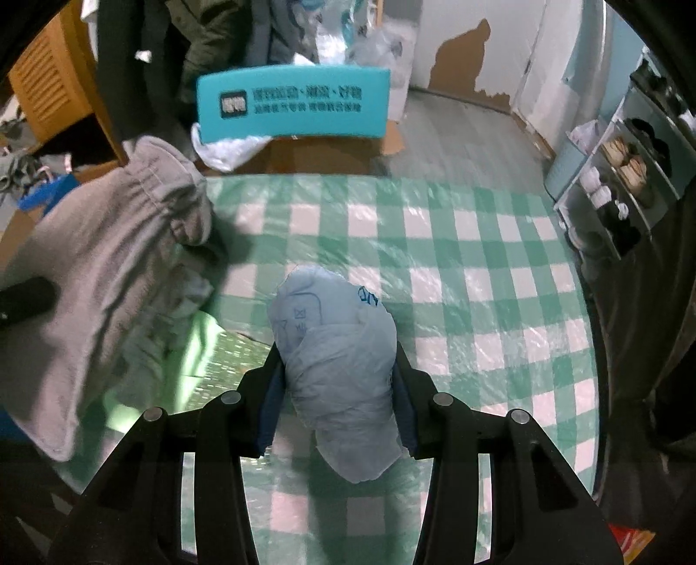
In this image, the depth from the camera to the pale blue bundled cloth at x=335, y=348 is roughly 9.0 cm.
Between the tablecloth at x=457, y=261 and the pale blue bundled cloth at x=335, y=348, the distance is 21.6 cm.
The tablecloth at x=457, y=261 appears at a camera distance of 25.9 cm.
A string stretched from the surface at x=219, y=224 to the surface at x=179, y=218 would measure 13.5 cm.
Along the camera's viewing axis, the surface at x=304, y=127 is 41.6 cm out.
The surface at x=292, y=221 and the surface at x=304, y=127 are 25.4 cm apart.
